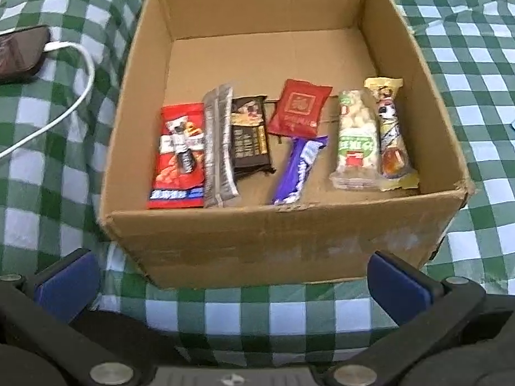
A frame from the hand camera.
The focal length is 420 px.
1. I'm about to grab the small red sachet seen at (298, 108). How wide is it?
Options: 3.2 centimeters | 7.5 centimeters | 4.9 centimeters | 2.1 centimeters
4.9 centimeters
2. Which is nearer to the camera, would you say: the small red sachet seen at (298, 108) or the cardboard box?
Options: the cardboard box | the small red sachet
the small red sachet
